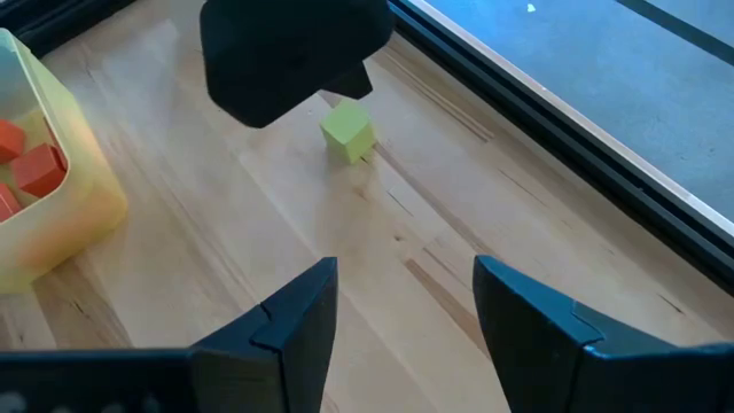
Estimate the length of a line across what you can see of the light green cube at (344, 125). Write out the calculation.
Actual size: about 4.0 cm
Edge pixels: (331, 112), (368, 150)
Size in pixels = sqrt((368 - 331)^2 + (150 - 112)^2) = 53 px
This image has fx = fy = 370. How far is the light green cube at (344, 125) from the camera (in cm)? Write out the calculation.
Depth = focal length * actual size / size in pixels = 370 * 4.0 / 53 = 27.9 cm
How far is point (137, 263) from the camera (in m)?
0.28
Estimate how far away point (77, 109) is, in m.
0.33
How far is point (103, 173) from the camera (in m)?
0.29
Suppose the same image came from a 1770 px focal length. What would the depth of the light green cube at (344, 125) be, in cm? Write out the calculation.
Depth = focal length * actual size / size in pixels = 1770 * 4.0 / 53 = 133.6 cm
